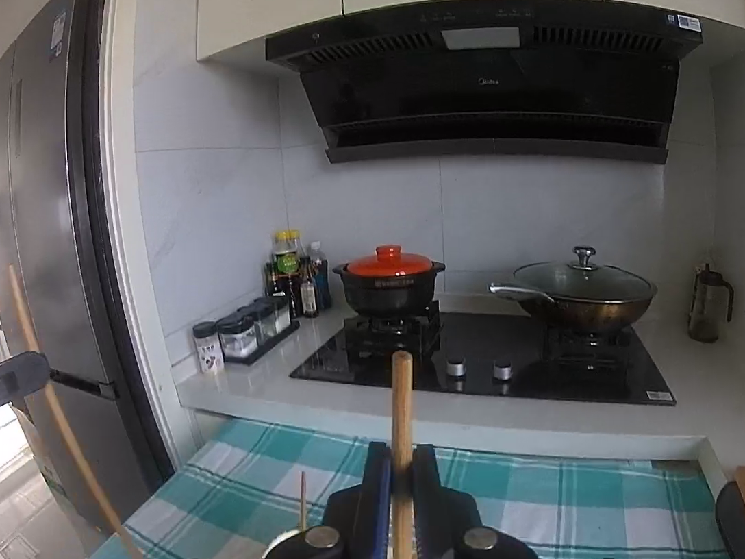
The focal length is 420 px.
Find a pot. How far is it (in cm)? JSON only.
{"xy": [385, 284], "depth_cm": 86.2}
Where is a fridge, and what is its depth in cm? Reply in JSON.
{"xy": [50, 256], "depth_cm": 76.4}
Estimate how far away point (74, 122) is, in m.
0.56
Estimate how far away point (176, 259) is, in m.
0.81
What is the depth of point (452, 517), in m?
0.09
